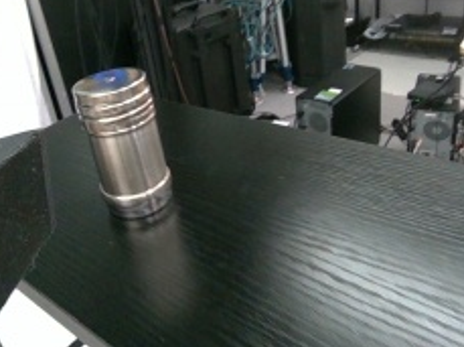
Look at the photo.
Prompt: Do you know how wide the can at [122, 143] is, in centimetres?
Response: That'd be about 3.6 cm.

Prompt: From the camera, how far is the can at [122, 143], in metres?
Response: It's roughly 0.237 m from the lens.

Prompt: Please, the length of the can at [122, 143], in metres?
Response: close to 0.085 m

